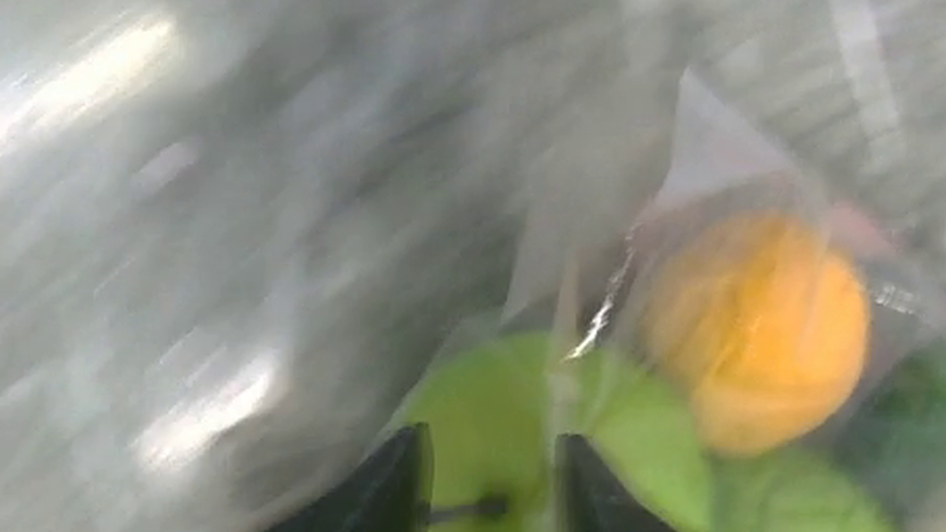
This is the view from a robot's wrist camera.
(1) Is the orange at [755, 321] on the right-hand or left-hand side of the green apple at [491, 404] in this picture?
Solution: Right.
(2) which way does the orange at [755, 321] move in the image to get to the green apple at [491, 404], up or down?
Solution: Down.
